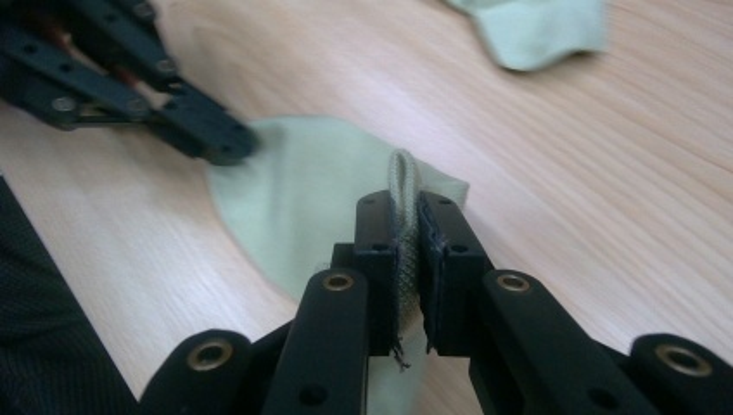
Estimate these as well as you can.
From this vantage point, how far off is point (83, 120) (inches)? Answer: 5.5 in.
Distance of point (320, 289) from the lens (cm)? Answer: 7.1 cm.
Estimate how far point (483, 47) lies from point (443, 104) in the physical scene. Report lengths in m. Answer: 0.045 m.
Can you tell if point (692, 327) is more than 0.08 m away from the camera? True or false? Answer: True.
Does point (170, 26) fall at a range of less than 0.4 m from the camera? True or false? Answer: True.
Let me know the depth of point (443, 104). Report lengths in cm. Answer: 19.2 cm.
